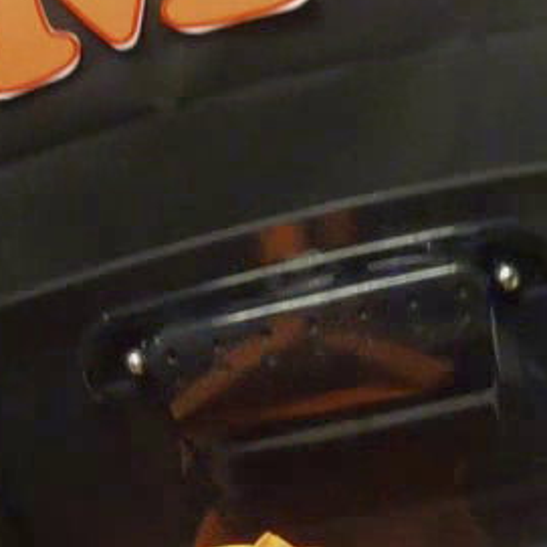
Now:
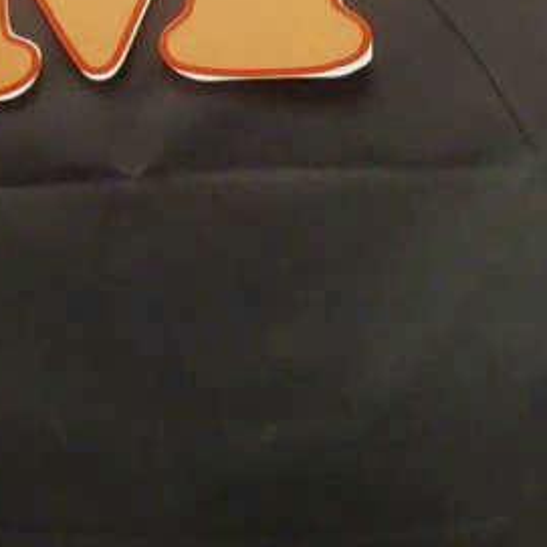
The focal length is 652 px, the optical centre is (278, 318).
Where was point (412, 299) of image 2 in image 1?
[405, 157]
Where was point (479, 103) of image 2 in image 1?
[406, 4]
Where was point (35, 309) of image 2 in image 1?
[122, 226]
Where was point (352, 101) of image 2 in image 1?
[311, 22]
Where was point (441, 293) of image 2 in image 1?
[425, 148]
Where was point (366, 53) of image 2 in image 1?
out of view
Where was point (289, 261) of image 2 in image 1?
[303, 146]
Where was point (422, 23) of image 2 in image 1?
out of view
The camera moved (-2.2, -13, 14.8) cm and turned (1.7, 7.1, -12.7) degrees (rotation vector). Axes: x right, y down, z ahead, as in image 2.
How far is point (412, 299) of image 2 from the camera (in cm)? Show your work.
Match in image 1: (405, 157)
Lens distortion: too large to triangulate
Depth: about 52.1 cm
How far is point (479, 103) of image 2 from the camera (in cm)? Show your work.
Match in image 1: (406, 4)
Lens distortion: too large to triangulate
Depth: about 45.9 cm
